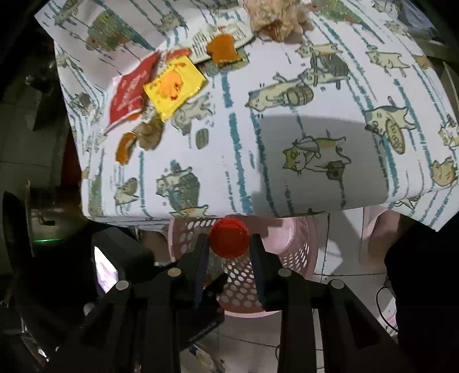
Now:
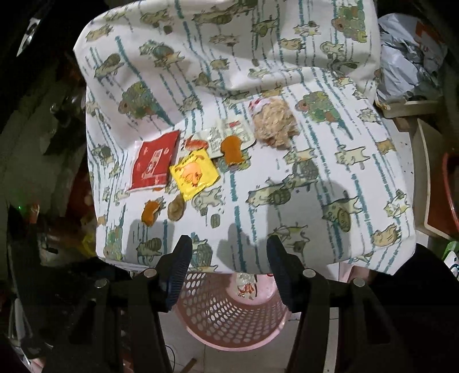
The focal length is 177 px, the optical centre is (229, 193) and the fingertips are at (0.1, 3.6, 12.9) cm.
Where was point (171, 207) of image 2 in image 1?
[141, 129]
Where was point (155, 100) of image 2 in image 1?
[127, 24]
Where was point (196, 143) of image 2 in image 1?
[176, 53]
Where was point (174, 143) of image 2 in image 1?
[153, 64]
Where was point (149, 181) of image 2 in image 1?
[124, 111]
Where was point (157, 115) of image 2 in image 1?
[132, 41]
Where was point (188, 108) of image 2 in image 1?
[169, 27]
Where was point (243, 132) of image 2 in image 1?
[237, 31]
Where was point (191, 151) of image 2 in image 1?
[170, 62]
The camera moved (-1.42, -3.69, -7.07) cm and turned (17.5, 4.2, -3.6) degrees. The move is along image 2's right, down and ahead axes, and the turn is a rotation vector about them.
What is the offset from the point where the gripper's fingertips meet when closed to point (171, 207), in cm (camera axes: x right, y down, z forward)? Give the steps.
Same point in image 1: (141, 129)
Lens distortion: too large to triangulate
Depth by eye ≈ 22.8 cm
Right of the camera ≈ -7.9 cm
Down from the camera ≈ 1.9 cm
Offset = (right, down, depth) − fingertips = (-7.9, 1.9, 22.8) − (0.1, 3.6, 12.9) = (-8.0, -1.7, 9.9) cm
Would closing now pinch that exact spot? no
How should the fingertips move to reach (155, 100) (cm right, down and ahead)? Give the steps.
Same point in image 1: (127, 24)
Lens distortion: too large to triangulate
Depth by eye ≈ 24.8 cm
Right of the camera ≈ -12.3 cm
Down from the camera ≈ -15.6 cm
Offset = (right, down, depth) − fingertips = (-12.3, -15.6, 24.8) − (0.1, 3.6, 12.9) = (-12.4, -19.2, 11.9) cm
Would closing now pinch that exact spot? no
